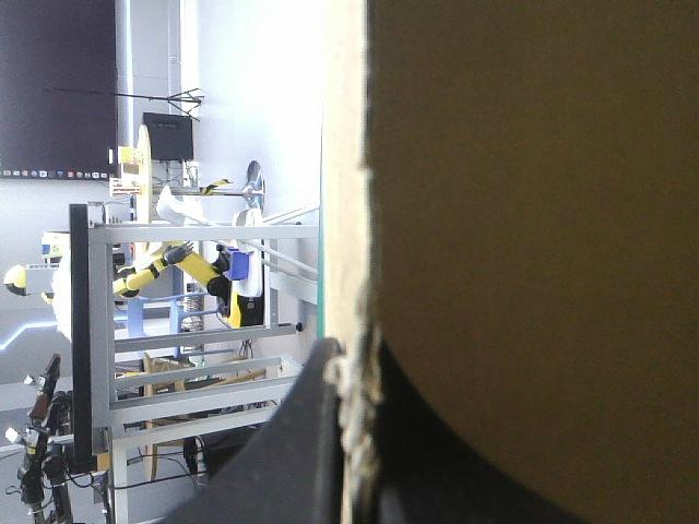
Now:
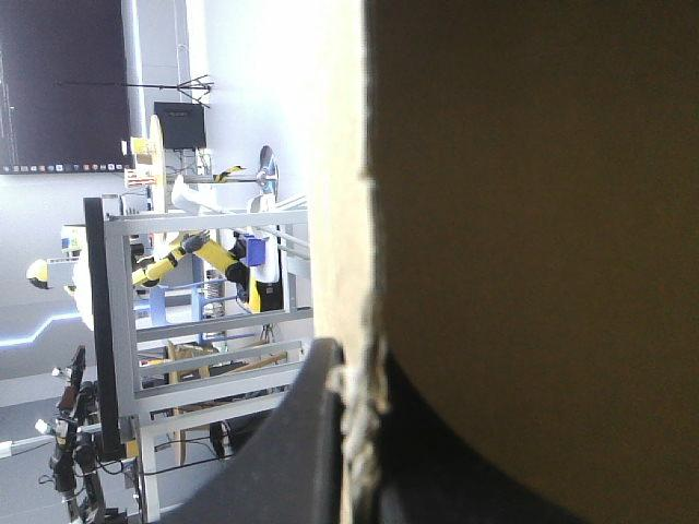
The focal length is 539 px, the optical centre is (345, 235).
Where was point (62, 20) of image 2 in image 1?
[55, 27]
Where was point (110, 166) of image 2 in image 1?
[95, 174]
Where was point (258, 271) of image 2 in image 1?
[240, 285]
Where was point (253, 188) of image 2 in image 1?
[240, 202]
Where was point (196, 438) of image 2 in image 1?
[168, 453]
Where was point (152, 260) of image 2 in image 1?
[133, 270]
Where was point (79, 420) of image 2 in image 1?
[50, 430]
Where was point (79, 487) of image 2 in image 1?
[46, 499]
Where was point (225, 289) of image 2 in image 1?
[205, 303]
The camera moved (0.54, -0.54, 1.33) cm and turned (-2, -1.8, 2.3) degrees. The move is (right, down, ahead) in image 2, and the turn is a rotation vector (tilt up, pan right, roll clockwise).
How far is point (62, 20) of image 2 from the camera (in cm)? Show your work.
In image 1: (55, 27)
Lens distortion: small
With the camera's turn undone = (55, 27) rotated by (2, 1.8, -2.3) degrees = (64, 20)
Parallax in x = 64 − 62 = 2 px, too small to triangulate
Estimated depth ≈ 441.0 cm
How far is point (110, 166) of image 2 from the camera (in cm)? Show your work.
In image 1: (95, 174)
Lens distortion: small
With the camera's turn undone = (95, 174) rotated by (2, 1.8, -2.3) degrees = (112, 166)
Parallax in x = 112 − 110 = 2 px, too small to triangulate
Estimated depth ≈ 462.6 cm
